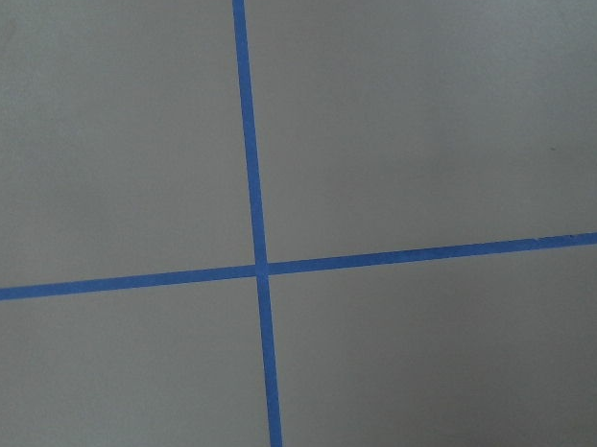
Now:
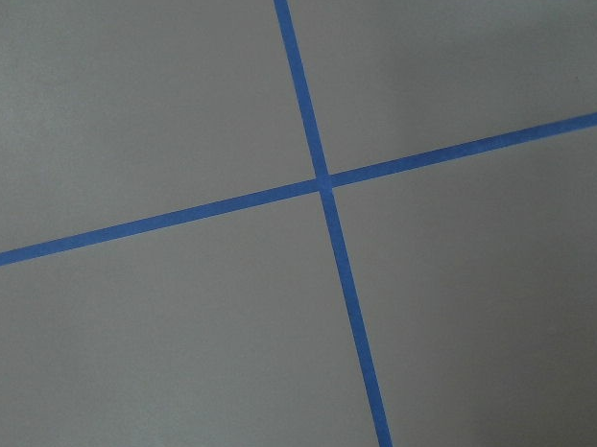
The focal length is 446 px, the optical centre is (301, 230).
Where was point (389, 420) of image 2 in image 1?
out of view
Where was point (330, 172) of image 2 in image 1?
[269, 261]
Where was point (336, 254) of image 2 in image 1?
[263, 337]
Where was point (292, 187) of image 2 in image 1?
[232, 270]
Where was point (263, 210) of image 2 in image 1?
[202, 287]
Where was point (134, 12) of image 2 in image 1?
[111, 91]
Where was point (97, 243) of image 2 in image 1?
[42, 296]
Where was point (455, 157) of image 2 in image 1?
[382, 263]
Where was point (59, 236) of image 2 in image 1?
[7, 285]
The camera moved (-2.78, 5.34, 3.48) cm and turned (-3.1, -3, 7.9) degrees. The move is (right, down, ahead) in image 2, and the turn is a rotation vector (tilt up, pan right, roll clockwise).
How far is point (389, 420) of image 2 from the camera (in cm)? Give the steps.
Same point in image 1: out of view, so can't triangulate
Depth by eye ≈ 35.0 cm
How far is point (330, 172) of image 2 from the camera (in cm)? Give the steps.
Same point in image 1: (269, 261)
Lens distortion: small
With the camera's turn undone = (269, 261) rotated by (3.1, 3, -7.9) degrees = (295, 239)
Parallax in y = 239 - 172 = 67 px
Pixels from centre = 239 - 230 = 9 px
Depth = (focal length × move down - pixels from centre × move ahead) / parallax = (446 × 5.34 - 9 × 3.48) / 67 = (2381.64 - 31.32) / 67 = 2350.32 / 67 = 35.1 cm
